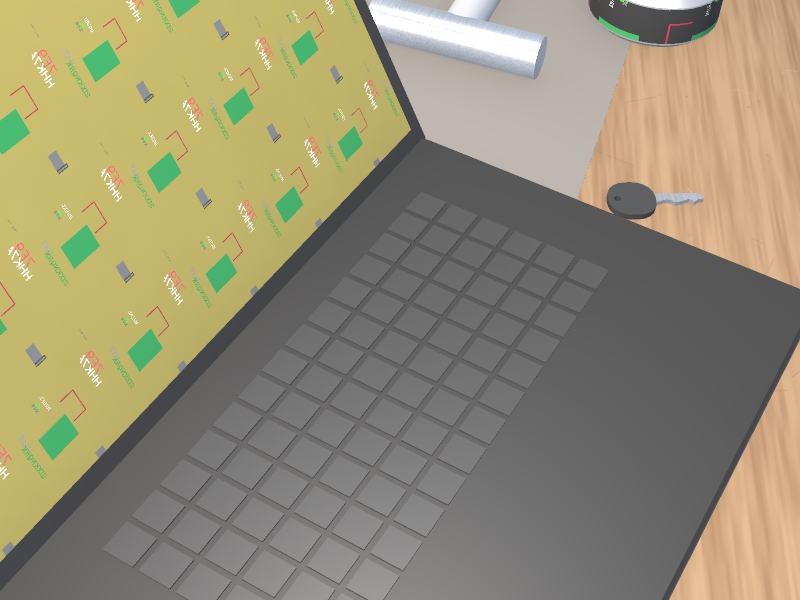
Camera-to-key at (643, 200) range? (Unit: metres)
0.691
The laptop at (334, 333) and the key at (643, 200): distance? (Unit: metres)
0.201
How far away does the laptop at (334, 333) sit from the point where this was shot? (Unit: metres)
0.604
Depth-wise, the point at (706, 308) or the point at (431, 528): which comes first?
point at (431, 528)
Could you figure out which of the point at (67, 392) and the point at (782, 244) is farther away?
point at (782, 244)
What's the camera depth reading for the point at (666, 448)? (Unit: metres)
0.563
I need the actual distance from the point at (67, 392) to the point at (782, 244), not the on-screen one. (Unit: metres)
0.383
Report the depth value at the point at (541, 252). (Unit: metres)
0.646
